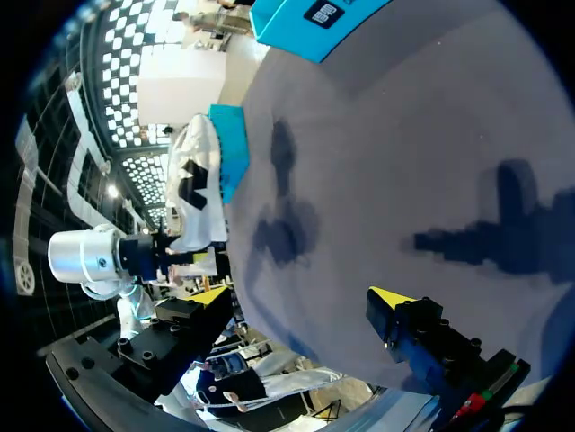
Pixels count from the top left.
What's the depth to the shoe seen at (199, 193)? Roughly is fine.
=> 31 cm.
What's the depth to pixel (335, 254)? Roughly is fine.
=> 33 cm.
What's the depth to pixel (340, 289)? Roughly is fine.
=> 32 cm.
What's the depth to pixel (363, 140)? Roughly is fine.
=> 25 cm.
